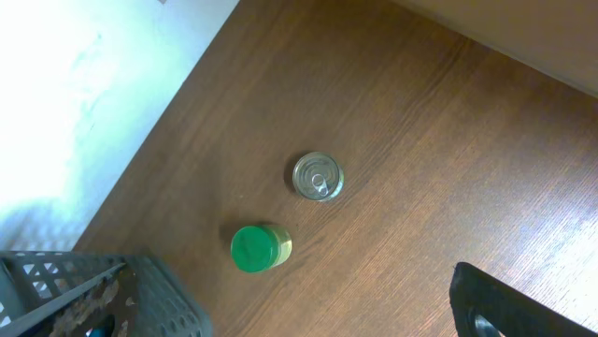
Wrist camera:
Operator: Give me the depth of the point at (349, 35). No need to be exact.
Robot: Roughly 20 inches
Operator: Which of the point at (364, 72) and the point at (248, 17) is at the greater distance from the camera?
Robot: The point at (248, 17)
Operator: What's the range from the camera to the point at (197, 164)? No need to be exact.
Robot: Roughly 23 inches
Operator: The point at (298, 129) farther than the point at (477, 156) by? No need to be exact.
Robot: Roughly 4 inches
